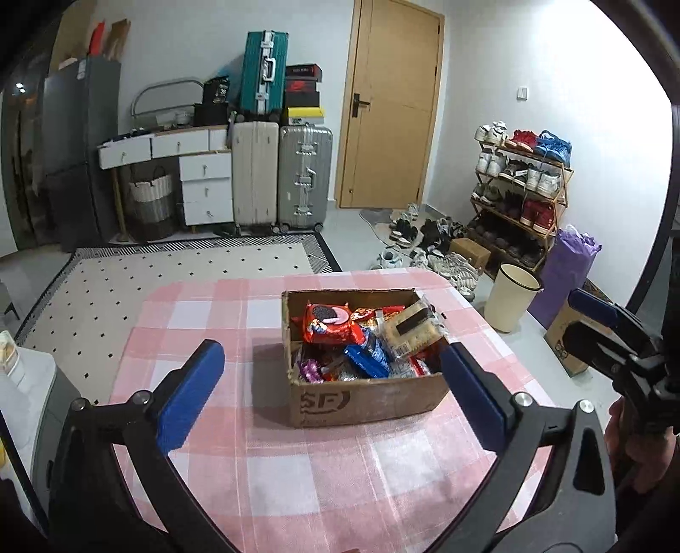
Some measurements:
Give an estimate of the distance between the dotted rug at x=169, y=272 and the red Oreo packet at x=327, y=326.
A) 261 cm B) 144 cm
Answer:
B
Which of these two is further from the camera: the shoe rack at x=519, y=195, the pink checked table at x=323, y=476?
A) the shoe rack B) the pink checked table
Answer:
A
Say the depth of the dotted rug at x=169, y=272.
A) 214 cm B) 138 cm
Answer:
B
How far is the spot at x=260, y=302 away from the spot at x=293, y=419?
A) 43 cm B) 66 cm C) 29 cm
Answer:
C
